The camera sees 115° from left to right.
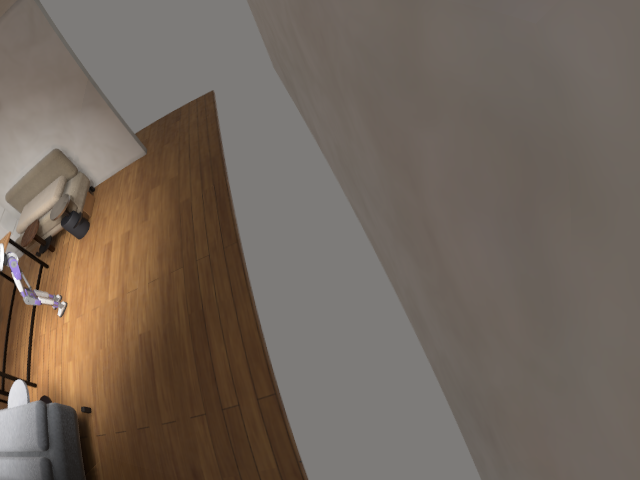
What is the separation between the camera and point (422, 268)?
41.58 inches

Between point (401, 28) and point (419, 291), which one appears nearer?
point (401, 28)

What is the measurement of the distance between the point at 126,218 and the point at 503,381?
352.3 centimetres

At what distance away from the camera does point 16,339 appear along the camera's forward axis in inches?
102.17

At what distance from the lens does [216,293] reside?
88.35 inches

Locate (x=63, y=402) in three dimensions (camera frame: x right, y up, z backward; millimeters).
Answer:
(-2382, -1509, -2020)

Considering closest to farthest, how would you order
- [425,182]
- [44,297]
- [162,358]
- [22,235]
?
[425,182] < [162,358] < [44,297] < [22,235]

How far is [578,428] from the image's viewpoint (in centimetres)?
33.9

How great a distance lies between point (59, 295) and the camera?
267.8 centimetres

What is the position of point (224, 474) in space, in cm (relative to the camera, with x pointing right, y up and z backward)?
(-58.9, -144.6, -154.2)

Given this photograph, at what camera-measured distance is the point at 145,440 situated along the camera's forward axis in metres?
1.738

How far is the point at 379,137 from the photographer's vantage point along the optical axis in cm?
90.3

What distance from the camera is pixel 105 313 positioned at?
241.8 centimetres

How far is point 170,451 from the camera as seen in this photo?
1.672m

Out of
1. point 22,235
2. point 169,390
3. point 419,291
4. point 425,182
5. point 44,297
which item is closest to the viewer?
point 425,182

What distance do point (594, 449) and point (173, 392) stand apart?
2.294 meters

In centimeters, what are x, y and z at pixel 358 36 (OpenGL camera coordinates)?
(9.2, 48.6, -65.5)

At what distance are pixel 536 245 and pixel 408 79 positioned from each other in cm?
37.7

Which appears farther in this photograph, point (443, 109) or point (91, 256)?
point (91, 256)

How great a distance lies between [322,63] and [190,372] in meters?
2.027

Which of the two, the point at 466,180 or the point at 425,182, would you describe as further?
the point at 425,182

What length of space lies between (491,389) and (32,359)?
4.139m

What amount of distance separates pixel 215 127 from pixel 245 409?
117.73 inches
